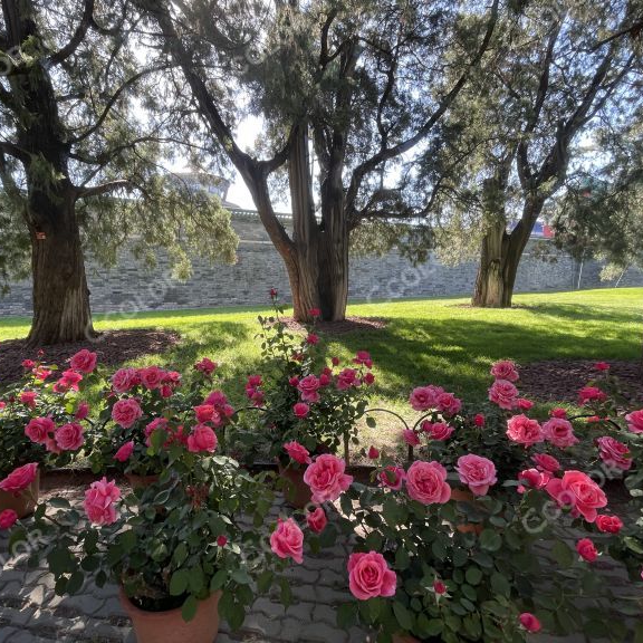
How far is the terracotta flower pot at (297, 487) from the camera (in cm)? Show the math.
Edges: (291, 465), (299, 509)
Physical size ≈ 27.1 cm
Size in the image = √((299 − 291)² + (509 − 465)²) = 45 px
Focal length ≈ 390 px
Distance = focal length × physical size / size in the image = 390 × 27.1 / 45 = 234.9 cm
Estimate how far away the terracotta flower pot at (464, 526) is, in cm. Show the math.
Edges: (459, 488), (468, 532)
Physical size ≈ 24.7 cm
Size in the image = √((468 − 459)² + (532 − 488)²) = 45 px
Distance = focal length × physical size / size in the image = 390 × 24.7 / 45 = 214.1 cm
